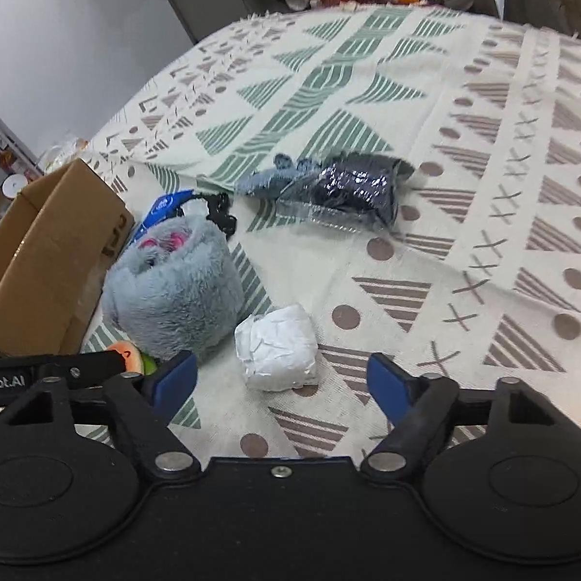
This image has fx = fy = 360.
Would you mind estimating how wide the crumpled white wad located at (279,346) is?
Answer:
Something like 4.4 centimetres.
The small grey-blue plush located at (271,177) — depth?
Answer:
Close to 24.3 centimetres.
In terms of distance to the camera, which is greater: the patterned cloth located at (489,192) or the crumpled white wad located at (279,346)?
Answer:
The patterned cloth is further away.
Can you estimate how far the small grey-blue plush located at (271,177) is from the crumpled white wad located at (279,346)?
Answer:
Estimated: 11.7 centimetres.
